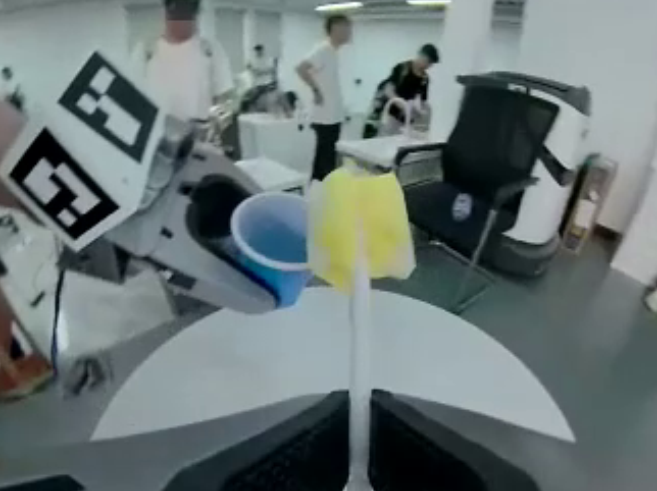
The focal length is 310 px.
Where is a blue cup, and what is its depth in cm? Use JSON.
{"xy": [270, 225], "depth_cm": 23.1}
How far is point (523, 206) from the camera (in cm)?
145.4
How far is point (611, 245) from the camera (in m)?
2.167
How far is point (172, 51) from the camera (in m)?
1.190
